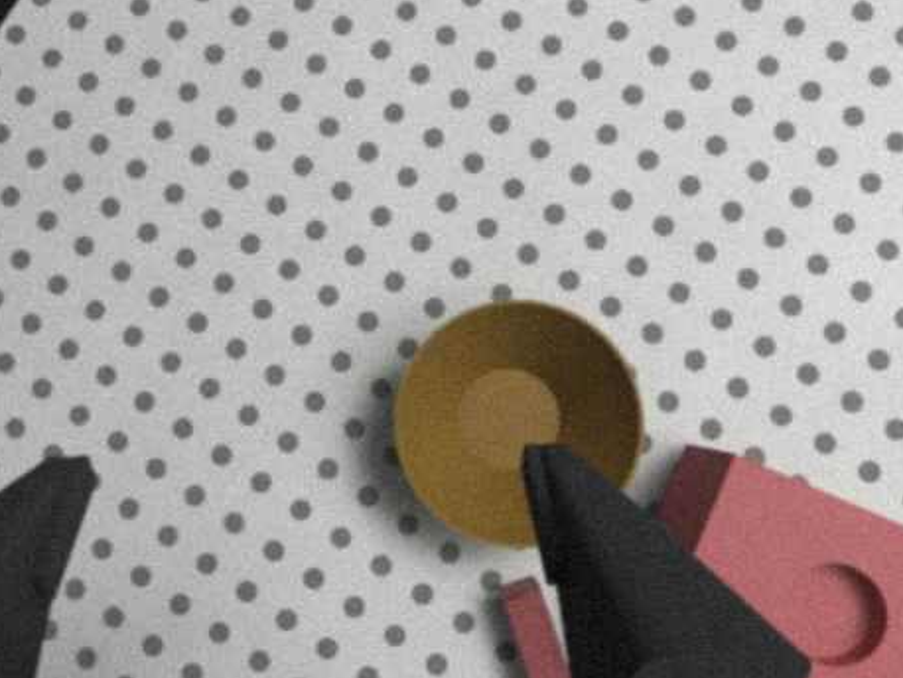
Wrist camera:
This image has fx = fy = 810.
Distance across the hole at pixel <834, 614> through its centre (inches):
1.4 inches
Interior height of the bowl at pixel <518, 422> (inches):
1.5 inches
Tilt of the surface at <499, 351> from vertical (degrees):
34 deg
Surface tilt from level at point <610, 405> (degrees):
57 deg
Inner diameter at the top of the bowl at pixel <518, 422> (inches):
3.6 inches
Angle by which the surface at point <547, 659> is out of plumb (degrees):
90 deg
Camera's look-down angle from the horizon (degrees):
86 deg
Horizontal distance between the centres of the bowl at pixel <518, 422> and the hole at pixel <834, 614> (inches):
5.0 inches
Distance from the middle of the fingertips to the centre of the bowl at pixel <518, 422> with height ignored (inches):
2.0 inches
